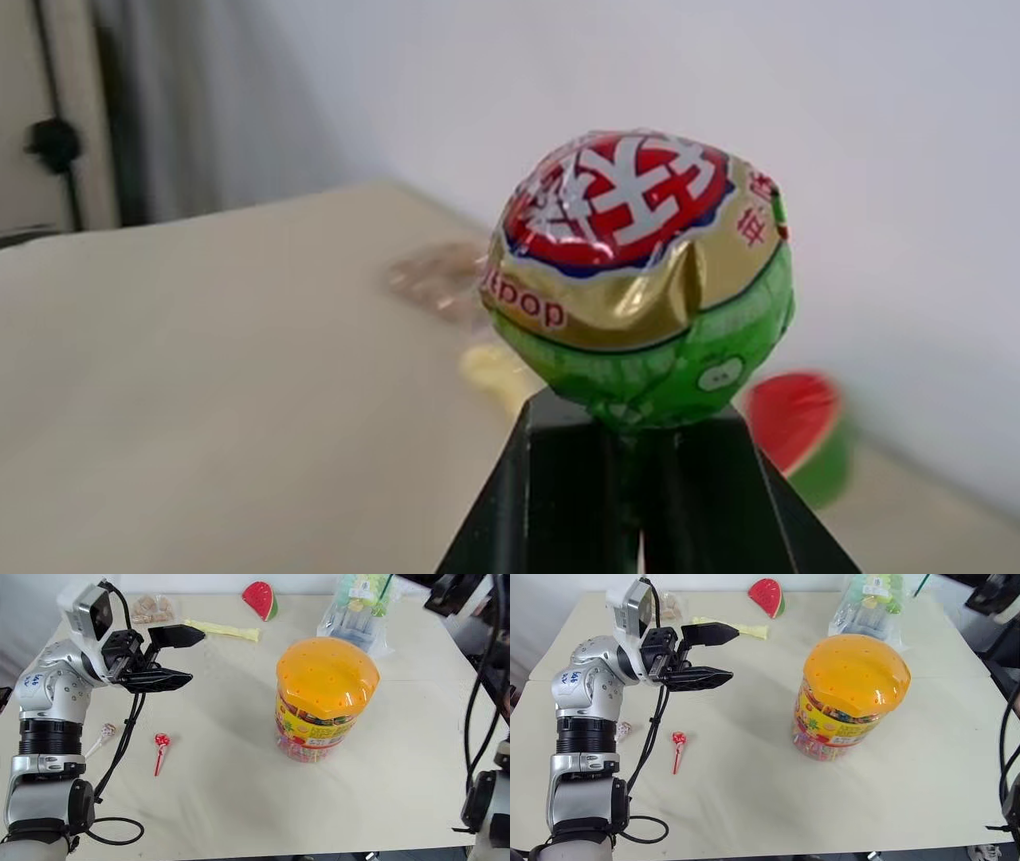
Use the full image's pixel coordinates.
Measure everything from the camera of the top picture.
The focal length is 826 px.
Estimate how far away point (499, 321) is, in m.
0.076
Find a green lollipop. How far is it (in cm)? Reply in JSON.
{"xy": [640, 279], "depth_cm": 6.7}
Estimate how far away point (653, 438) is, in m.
0.076
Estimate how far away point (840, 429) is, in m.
0.524
